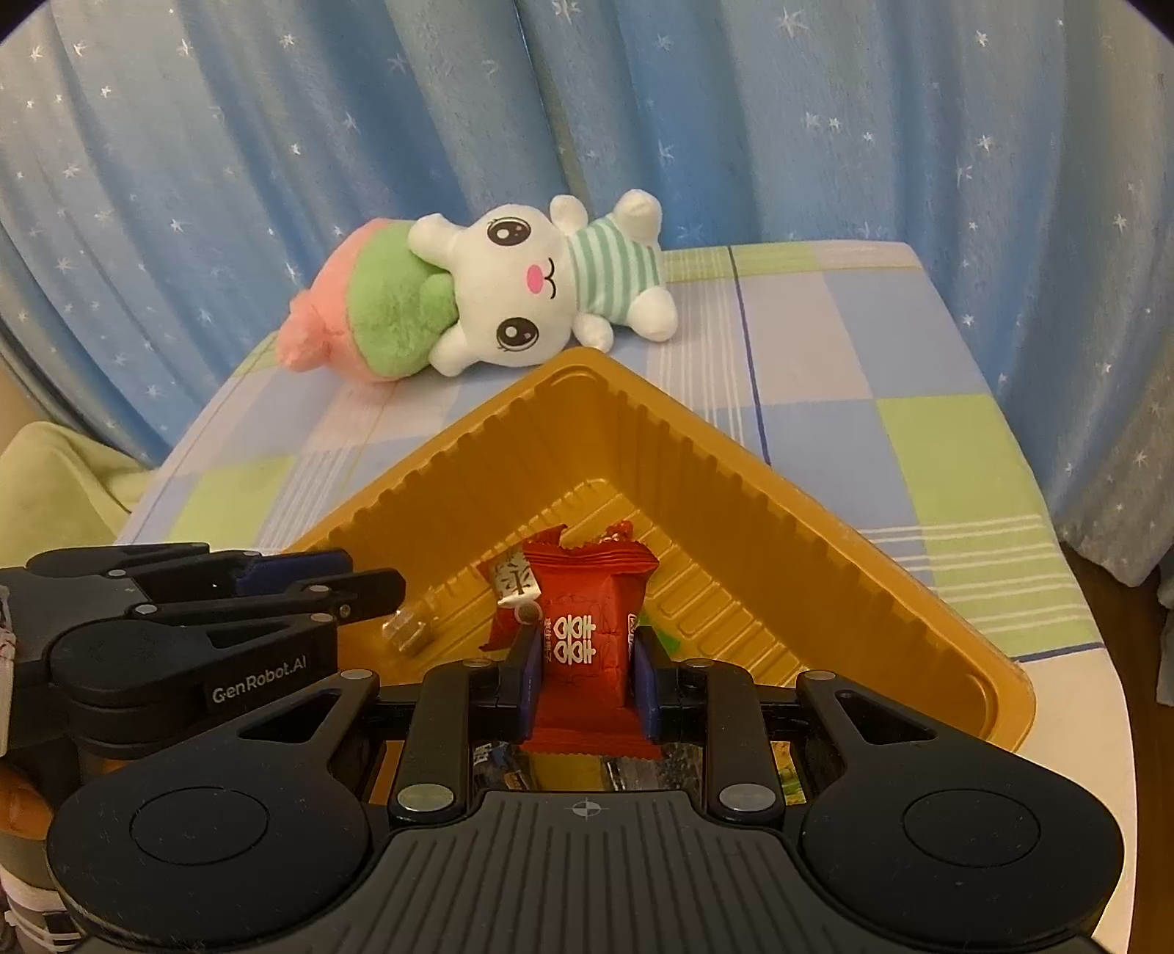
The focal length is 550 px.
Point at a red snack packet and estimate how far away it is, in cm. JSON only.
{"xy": [593, 588], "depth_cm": 14.0}
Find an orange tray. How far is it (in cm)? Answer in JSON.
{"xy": [764, 581], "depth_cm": 22.1}
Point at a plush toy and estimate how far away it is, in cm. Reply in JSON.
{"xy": [405, 296], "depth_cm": 36.4}
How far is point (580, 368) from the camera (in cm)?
27.7
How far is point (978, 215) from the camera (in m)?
0.444
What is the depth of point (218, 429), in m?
0.516
